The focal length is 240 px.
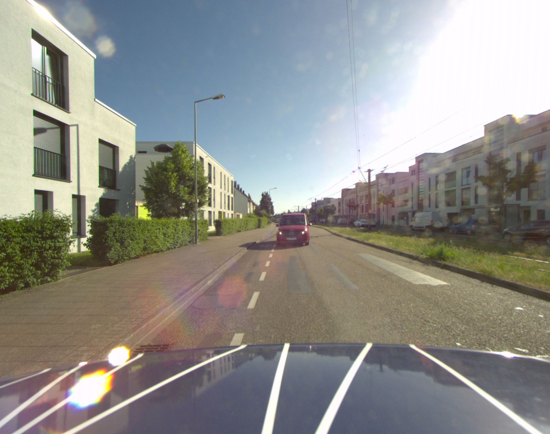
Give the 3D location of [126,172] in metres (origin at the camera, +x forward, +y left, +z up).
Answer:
(14.25, 8.27, 2.47)

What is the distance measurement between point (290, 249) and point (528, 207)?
1160 inches

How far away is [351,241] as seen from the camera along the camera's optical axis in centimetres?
1612

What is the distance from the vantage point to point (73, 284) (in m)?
6.10

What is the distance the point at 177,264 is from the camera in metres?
8.74

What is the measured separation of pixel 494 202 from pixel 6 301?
40.3 meters

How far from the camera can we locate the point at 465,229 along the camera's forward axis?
22.8 m

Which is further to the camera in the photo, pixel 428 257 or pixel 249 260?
pixel 249 260

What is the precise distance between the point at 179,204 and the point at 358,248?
10724 mm

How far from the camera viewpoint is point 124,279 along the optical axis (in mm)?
6613

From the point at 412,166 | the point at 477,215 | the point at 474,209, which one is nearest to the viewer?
the point at 477,215

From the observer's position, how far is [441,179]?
3754cm

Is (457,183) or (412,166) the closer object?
(457,183)

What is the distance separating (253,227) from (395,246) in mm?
23631

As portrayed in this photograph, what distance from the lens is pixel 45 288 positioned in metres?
5.63

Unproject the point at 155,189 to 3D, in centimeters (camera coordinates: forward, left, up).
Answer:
(1433, 673, 152)

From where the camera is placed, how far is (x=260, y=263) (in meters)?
9.33

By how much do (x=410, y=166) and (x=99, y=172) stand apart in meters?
53.0

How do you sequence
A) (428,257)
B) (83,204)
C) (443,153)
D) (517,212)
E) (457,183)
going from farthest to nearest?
(443,153) → (457,183) → (517,212) → (83,204) → (428,257)

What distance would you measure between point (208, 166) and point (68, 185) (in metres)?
19.0

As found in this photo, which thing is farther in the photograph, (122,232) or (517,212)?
(517,212)

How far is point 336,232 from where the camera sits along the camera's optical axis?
23146 millimetres

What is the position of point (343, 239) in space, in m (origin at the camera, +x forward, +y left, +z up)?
(17.39, -5.00, -1.67)
